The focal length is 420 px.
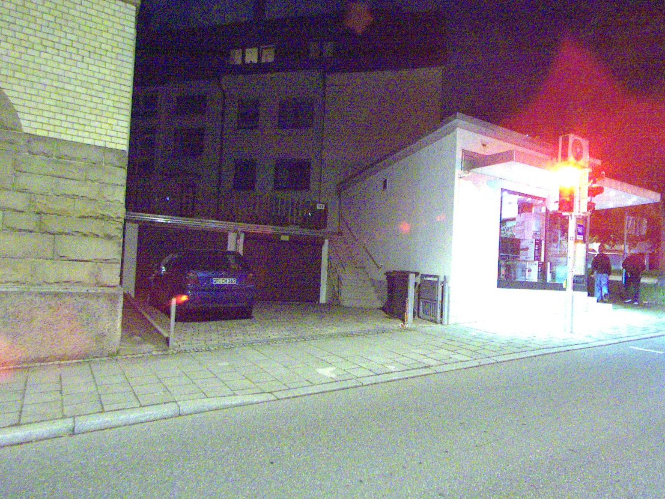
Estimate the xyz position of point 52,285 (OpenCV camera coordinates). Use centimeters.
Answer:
(-346, 42, 504)

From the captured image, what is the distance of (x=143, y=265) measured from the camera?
11781mm

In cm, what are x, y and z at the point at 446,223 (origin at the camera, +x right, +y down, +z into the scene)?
(244, -54, 916)

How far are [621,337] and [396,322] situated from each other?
4.22 meters

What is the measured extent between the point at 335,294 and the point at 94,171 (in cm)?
807

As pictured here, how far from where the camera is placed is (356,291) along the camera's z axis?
41.1ft

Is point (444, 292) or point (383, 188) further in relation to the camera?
point (383, 188)

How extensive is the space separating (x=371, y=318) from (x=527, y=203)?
543 cm

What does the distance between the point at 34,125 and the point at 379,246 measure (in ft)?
30.4

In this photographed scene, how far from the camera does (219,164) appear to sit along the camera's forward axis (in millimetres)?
19111

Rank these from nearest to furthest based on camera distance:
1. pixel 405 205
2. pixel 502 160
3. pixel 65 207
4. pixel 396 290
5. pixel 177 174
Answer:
1. pixel 65 207
2. pixel 502 160
3. pixel 396 290
4. pixel 405 205
5. pixel 177 174

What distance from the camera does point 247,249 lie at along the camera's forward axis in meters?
12.9

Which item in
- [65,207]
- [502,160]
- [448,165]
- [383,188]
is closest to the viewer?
[65,207]

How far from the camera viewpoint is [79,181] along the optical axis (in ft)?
17.2

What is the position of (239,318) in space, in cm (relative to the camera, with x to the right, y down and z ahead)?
(-190, 133, 847)

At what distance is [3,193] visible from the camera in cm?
481

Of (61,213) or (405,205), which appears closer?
(61,213)

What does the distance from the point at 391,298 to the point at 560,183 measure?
4.16 m

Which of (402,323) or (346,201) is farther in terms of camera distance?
(346,201)

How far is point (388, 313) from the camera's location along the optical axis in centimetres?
983

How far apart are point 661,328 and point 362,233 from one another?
26.0 feet

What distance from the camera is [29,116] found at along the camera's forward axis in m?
4.96

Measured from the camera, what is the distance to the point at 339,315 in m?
9.32
